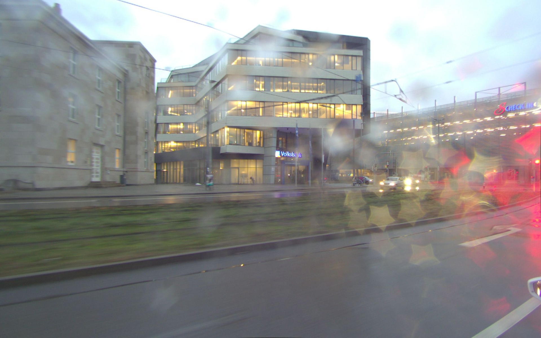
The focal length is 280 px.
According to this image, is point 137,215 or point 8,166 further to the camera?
point 8,166

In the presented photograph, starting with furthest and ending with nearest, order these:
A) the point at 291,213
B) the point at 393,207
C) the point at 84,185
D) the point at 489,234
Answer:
the point at 84,185 > the point at 393,207 > the point at 291,213 > the point at 489,234

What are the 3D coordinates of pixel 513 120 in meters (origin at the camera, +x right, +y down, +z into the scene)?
(63.94, -12.78, 73.73)

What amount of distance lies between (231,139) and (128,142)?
48.4 ft

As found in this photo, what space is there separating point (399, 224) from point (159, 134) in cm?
5733

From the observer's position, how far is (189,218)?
29.1 feet

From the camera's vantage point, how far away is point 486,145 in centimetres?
7807

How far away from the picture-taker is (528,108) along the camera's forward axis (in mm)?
71278

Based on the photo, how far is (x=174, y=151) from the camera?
48908 millimetres

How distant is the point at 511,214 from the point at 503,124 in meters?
84.9

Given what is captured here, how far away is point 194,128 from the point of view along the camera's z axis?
2259 inches

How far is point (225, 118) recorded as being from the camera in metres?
40.5

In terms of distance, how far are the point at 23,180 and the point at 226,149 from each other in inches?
960

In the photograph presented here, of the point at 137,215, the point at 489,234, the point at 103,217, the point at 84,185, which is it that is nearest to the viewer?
the point at 489,234

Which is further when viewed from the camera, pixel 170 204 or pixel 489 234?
pixel 170 204

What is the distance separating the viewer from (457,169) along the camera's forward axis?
225 feet

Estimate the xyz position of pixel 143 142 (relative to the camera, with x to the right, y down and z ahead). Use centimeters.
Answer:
(-1516, -325, 3250)

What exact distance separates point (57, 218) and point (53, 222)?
3.62ft

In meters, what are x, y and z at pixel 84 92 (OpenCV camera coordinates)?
(-16.15, -6.51, 23.81)

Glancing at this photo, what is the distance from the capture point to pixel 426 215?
9.37m

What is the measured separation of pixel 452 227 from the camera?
26.3 feet

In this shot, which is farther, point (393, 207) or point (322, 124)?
point (322, 124)

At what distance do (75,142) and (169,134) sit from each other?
35.5m
